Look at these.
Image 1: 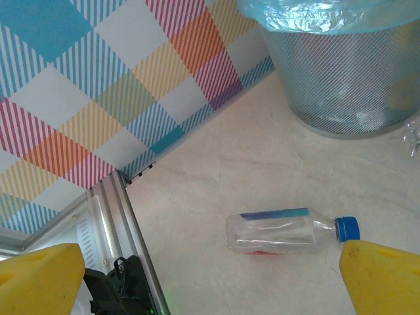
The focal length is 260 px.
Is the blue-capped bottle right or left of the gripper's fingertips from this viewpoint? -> right
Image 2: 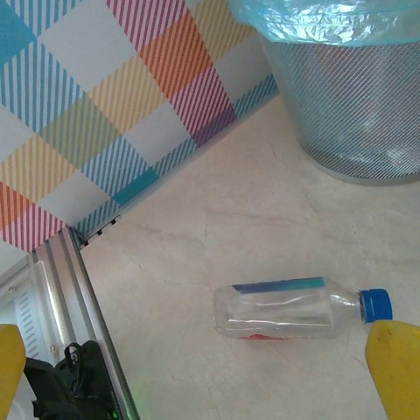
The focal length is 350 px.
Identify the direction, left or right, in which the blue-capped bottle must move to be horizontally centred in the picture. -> left
